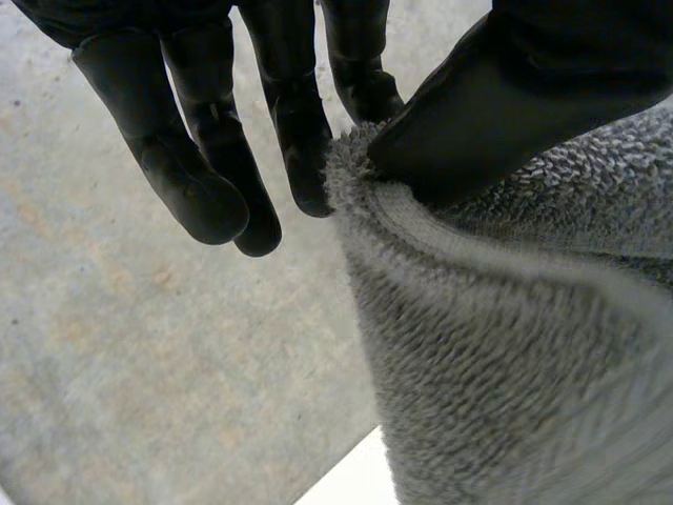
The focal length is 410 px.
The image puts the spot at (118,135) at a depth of six hundred forty-one millimetres.
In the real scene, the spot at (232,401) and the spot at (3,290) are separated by three hundred fifty-nine millimetres, point to point.
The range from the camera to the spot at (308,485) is six hundred fifty-six millimetres.
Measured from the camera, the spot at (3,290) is five hundred seventy-three millimetres away.
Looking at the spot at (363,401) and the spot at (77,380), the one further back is the spot at (363,401).
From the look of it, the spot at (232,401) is six hundred forty-one millimetres from the camera.
